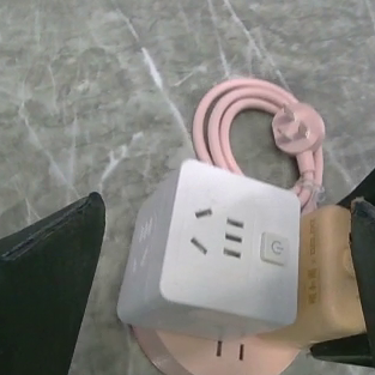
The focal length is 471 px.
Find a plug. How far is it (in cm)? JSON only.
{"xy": [296, 131], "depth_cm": 33.5}
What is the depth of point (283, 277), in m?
0.192
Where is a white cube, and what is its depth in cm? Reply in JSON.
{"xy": [216, 247], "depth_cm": 18.3}
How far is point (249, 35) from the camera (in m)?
0.384
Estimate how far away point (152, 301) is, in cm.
17.5
